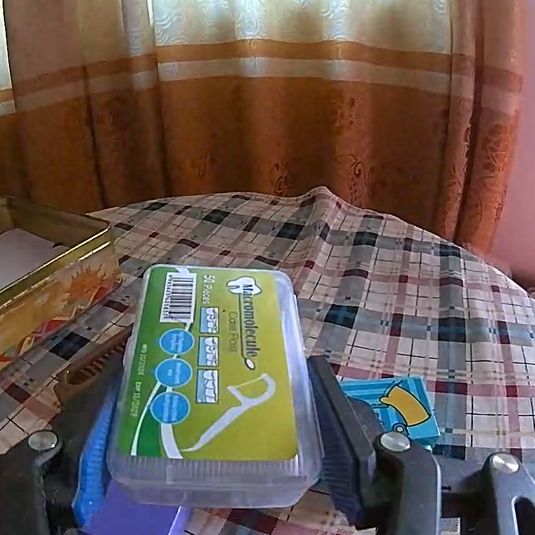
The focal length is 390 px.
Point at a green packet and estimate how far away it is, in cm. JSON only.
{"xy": [216, 424], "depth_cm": 8.9}
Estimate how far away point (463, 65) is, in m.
0.433
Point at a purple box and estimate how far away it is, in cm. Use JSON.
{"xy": [138, 534], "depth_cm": 12.8}
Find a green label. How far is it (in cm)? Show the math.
Pixel: (205, 389)
Endpoints: (132, 360), (287, 368)
Size in the image = sqrt((287 - 132)^2 + (368 - 360)^2) = 155 px
True size: about 4.2 cm
Depth = focal length * true size / size in the image = 390 * 4.2 / 155 = 10.6 cm
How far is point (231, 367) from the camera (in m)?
0.102
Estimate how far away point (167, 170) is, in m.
0.746
